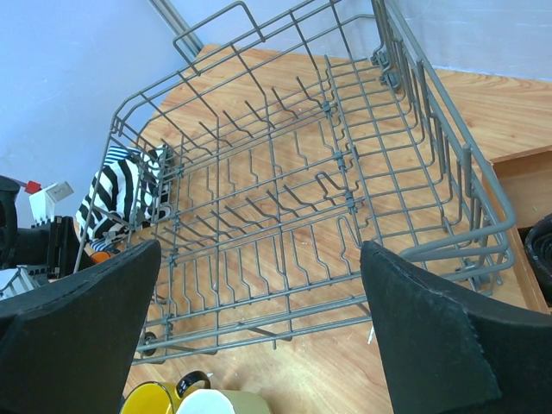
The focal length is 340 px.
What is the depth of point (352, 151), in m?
0.468
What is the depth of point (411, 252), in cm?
20.0
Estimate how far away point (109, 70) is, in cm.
80.3
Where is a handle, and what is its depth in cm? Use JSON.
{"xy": [194, 377], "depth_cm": 40.8}
